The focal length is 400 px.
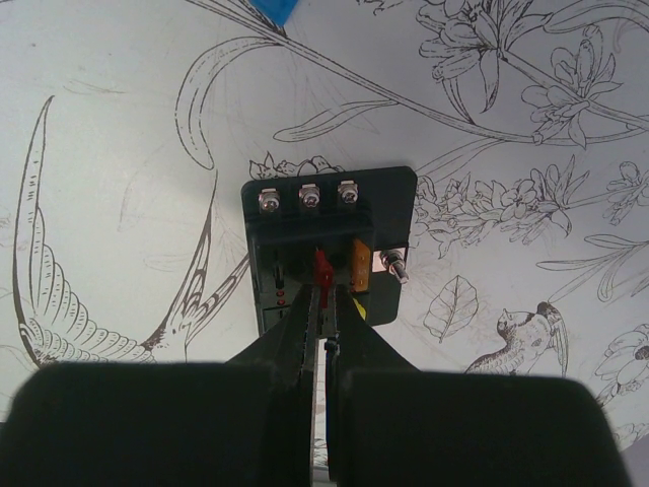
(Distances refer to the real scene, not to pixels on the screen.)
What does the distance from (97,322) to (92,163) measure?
0.07 meters

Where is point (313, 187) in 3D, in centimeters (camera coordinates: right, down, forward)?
(-0.5, -2.2, 15.2)

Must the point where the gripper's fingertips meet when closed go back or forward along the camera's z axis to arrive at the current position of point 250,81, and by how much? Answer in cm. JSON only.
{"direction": "back", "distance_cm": 1.8}

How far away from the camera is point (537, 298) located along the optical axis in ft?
0.78

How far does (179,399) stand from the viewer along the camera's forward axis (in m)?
0.03

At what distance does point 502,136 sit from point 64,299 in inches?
7.54

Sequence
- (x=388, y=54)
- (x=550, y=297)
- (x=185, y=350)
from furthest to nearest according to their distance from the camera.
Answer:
(x=550, y=297), (x=185, y=350), (x=388, y=54)

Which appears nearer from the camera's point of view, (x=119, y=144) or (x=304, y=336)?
(x=304, y=336)

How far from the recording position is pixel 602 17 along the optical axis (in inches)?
5.85

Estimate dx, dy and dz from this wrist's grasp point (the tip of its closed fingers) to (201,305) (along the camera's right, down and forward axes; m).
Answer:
(-0.051, 0.009, 0.028)

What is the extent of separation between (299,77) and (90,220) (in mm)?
90

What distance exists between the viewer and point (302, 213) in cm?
15.4

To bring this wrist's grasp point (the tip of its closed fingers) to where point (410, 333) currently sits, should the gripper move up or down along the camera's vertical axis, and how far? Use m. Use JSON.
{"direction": "down", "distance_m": 0.031}

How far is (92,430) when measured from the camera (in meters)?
0.03

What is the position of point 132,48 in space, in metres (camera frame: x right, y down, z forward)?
(-0.058, -0.059, 0.117)

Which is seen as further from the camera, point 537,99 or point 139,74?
point 537,99

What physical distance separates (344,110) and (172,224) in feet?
0.25

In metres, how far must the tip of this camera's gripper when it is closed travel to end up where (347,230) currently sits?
0.03

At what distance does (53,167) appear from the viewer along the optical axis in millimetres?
130

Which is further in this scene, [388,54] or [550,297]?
[550,297]

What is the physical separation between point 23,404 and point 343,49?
130 millimetres

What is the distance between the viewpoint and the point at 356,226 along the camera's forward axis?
0.503ft

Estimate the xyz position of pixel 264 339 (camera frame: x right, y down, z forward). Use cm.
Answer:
(-1.5, 2.1, 9.1)

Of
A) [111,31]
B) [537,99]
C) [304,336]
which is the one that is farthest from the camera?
[537,99]

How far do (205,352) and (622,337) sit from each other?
0.29 metres

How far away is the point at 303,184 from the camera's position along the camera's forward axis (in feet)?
0.50

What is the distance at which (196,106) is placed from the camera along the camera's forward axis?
130mm
